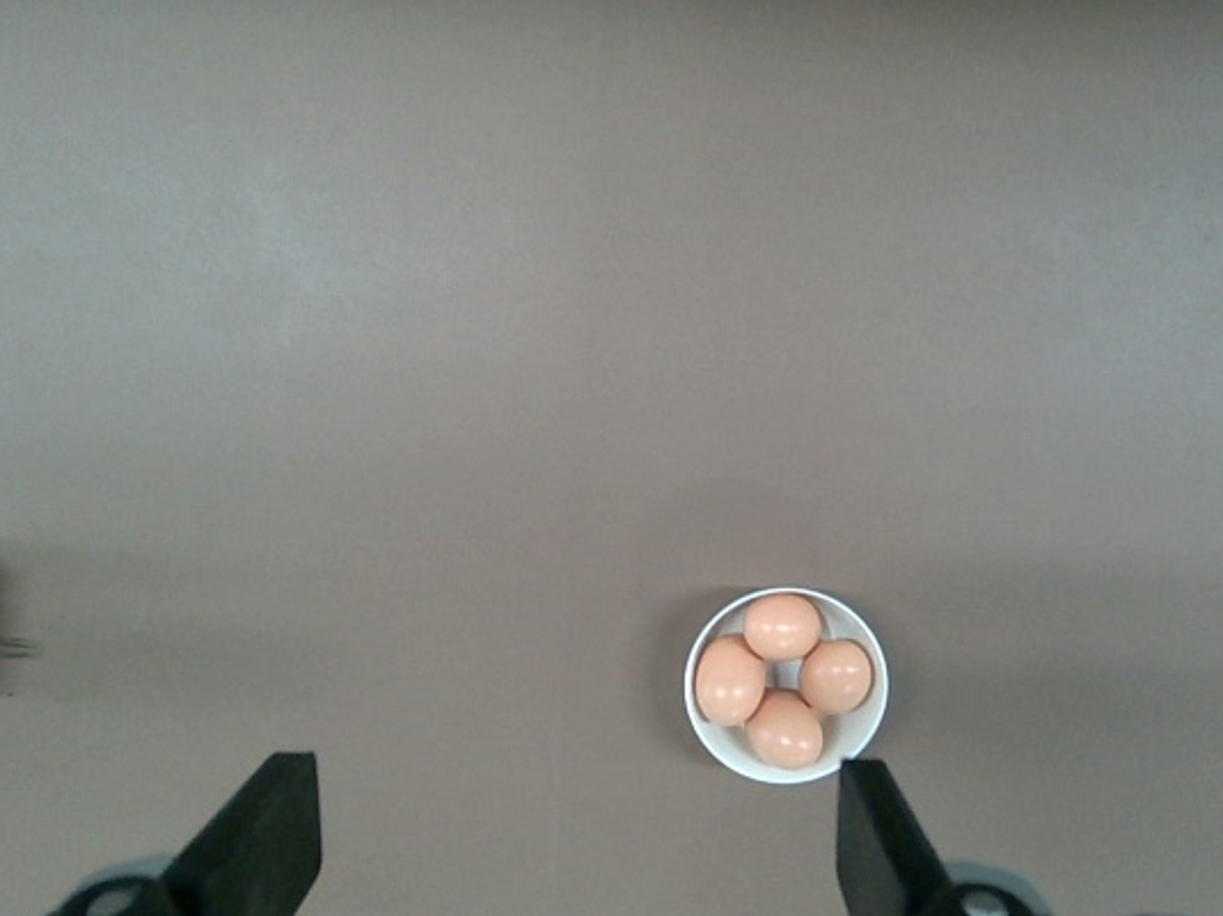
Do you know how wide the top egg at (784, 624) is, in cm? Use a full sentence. The true width of the top egg at (784, 624) is 4.6 centimeters.
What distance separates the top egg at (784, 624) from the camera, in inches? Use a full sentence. The range from the camera to the top egg at (784, 624) is 20.1 inches.
